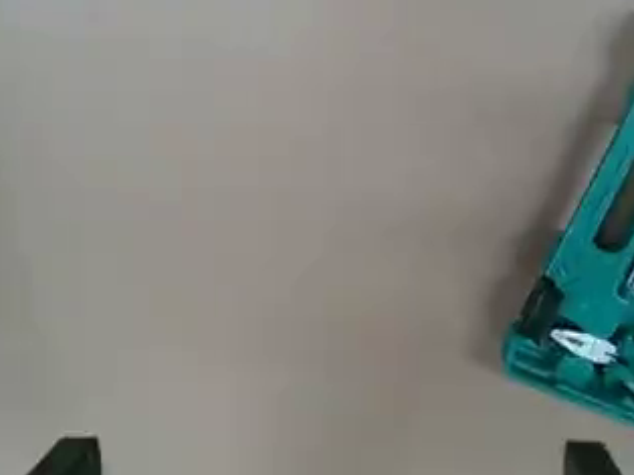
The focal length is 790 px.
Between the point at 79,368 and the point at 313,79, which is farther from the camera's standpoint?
the point at 79,368

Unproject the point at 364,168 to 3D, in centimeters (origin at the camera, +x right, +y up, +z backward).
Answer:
(3.8, 5.5, -62.3)

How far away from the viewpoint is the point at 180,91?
0.609 meters

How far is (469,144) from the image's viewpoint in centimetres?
61.4

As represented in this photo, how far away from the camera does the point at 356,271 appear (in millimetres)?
649

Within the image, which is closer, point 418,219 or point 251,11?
point 251,11

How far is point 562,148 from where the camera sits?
2.014ft

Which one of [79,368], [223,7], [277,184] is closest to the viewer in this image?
[223,7]

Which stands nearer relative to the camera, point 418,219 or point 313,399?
point 418,219

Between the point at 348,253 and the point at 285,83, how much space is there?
5.77 inches

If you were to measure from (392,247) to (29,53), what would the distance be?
319 millimetres

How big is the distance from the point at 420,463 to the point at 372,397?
80 mm

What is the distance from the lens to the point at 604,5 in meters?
0.578

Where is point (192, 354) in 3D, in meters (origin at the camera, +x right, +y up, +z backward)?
(-0.103, -0.098, -0.677)

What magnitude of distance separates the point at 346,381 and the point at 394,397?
4.5 cm

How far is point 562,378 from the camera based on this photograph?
646mm

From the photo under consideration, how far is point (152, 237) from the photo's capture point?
0.646 meters

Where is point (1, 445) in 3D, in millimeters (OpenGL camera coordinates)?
(-273, -180, -709)

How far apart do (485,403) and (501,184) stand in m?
0.196

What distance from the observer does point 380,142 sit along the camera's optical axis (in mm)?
616

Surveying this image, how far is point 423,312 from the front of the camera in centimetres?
65.9

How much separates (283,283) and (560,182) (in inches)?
9.49

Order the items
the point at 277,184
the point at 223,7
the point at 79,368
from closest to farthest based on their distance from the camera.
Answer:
the point at 223,7 → the point at 277,184 → the point at 79,368
